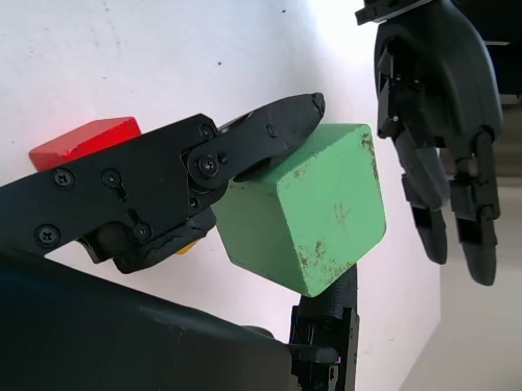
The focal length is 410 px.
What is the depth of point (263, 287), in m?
0.421
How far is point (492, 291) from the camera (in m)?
1.320
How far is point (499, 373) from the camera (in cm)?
106.7
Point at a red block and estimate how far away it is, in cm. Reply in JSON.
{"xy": [85, 143], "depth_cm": 21.1}
